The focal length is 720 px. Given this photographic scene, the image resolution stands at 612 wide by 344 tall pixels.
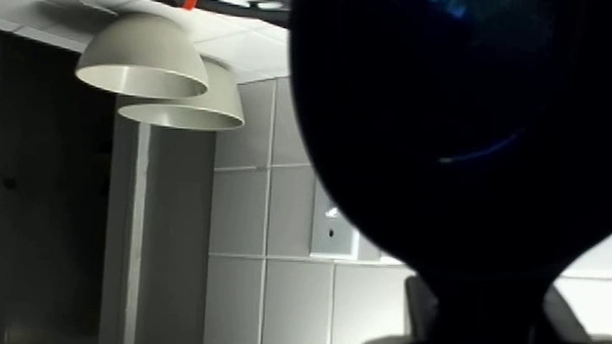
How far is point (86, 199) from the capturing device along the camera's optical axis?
3047 mm

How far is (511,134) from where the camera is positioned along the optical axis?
0.16 meters

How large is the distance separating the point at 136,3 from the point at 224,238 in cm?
37.3

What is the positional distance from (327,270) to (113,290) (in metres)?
0.37

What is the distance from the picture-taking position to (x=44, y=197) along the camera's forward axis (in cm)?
292.1

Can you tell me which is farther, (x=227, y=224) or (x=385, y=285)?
(x=227, y=224)

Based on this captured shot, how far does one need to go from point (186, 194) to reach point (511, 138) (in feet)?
2.85

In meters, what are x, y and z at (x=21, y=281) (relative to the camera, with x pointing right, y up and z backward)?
(-1.108, -0.434, -2.852)

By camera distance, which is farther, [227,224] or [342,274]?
[227,224]

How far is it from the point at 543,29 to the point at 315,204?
70.8 centimetres

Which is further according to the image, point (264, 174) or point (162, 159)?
point (162, 159)

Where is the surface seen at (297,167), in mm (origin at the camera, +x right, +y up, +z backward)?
(-10, 4, -882)

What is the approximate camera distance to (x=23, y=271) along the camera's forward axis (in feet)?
9.38

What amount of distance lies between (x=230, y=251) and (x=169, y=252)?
10.2 centimetres

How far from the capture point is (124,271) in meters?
1.02

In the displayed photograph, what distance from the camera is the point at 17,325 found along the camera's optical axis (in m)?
2.84

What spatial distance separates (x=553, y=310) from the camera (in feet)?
0.46

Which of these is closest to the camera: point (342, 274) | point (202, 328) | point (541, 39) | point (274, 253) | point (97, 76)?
point (541, 39)

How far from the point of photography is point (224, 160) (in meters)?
0.97

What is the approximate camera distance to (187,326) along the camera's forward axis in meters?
0.98

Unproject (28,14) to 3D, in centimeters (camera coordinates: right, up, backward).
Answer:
(-27.4, 15.5, -74.7)

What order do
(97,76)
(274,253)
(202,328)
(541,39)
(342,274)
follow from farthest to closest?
1. (202,328)
2. (274,253)
3. (342,274)
4. (97,76)
5. (541,39)

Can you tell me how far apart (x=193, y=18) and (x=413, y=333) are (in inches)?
24.38
